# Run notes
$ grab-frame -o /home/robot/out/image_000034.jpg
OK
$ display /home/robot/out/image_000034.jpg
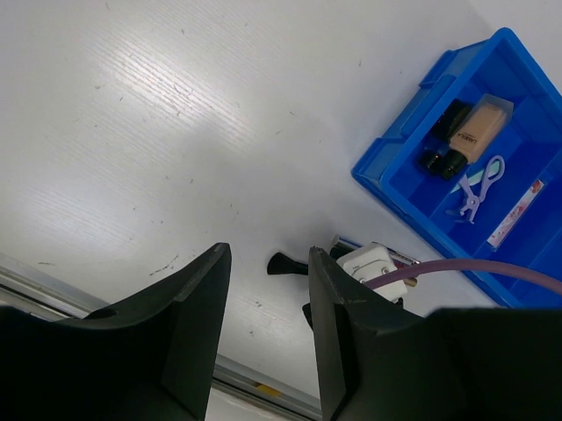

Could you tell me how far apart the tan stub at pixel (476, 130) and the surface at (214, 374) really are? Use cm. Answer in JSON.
{"answer_cm": 42.7}
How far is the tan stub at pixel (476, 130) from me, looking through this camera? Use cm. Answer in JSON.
{"answer_cm": 36.2}
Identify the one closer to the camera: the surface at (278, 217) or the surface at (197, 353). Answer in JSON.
{"answer": "surface at (197, 353)"}
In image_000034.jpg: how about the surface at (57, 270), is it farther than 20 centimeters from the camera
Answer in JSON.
{"answer": true}
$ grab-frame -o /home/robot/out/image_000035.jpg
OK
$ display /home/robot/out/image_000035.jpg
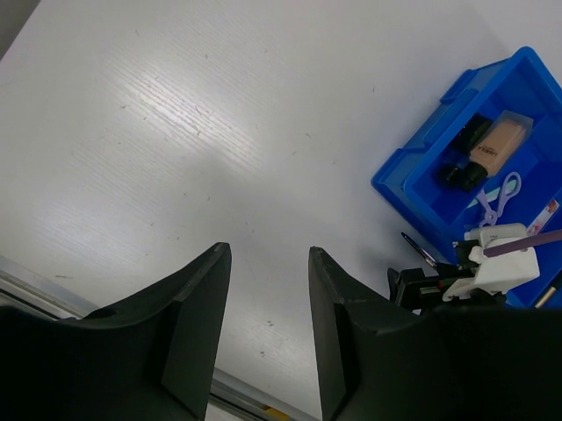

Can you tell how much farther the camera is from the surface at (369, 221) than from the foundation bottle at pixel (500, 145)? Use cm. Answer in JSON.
{"answer_cm": 6.5}
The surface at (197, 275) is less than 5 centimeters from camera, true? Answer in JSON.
{"answer": false}
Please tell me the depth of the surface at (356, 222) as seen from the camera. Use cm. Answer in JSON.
{"answer_cm": 43.0}
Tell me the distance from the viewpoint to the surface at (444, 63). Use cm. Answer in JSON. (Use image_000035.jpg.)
{"answer_cm": 41.7}
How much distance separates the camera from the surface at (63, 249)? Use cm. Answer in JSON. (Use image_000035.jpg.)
{"answer_cm": 36.9}
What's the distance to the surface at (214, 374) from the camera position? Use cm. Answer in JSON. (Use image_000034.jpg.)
{"answer_cm": 44.8}
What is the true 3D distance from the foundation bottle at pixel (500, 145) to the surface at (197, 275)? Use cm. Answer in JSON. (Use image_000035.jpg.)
{"answer_cm": 38.3}
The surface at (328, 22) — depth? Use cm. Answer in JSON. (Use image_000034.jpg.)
{"answer_cm": 37.2}
